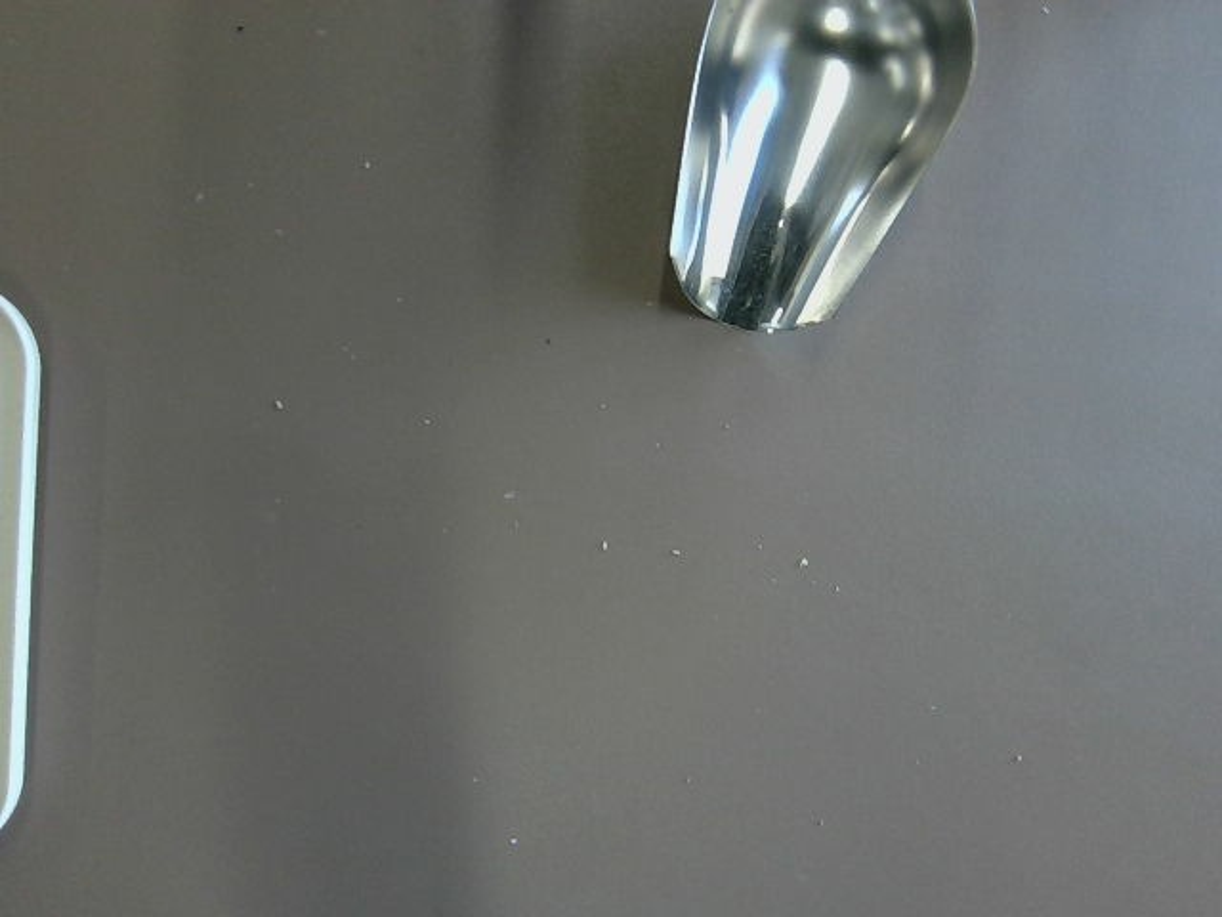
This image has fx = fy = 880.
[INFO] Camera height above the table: 34.9 cm
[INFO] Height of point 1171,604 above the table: 0.0 cm
